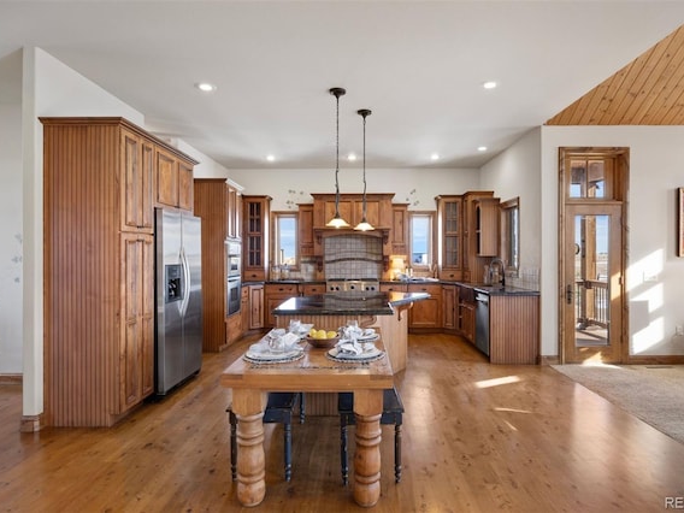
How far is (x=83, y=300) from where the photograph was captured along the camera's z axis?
10.7 ft

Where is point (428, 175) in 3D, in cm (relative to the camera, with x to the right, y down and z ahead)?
(165, -155, 759)

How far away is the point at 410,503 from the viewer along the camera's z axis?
2178 millimetres

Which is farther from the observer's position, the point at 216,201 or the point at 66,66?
the point at 216,201

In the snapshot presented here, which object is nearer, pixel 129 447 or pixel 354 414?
pixel 354 414

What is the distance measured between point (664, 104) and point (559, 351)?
3.15 metres

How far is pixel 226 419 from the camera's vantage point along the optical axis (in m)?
3.42

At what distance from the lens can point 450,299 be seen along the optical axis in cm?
686

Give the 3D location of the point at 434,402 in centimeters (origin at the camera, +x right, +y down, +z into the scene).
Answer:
(86, 136, 370)

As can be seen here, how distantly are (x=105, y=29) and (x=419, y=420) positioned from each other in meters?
3.81

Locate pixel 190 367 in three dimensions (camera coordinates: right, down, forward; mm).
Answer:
(-1602, 1186, 4333)

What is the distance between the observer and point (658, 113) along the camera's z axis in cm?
467

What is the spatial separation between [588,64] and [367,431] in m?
3.47

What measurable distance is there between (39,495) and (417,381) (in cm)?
323

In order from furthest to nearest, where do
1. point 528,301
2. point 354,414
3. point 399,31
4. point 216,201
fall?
point 216,201
point 528,301
point 399,31
point 354,414

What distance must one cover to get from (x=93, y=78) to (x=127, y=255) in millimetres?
1754

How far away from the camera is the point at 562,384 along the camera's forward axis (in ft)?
13.6

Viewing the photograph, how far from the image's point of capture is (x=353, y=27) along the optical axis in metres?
2.86

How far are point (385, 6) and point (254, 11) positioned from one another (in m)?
0.87

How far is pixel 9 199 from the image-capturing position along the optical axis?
4.37m

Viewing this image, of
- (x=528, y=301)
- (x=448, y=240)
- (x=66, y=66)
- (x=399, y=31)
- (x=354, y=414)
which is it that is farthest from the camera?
(x=448, y=240)

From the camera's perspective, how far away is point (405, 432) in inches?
121
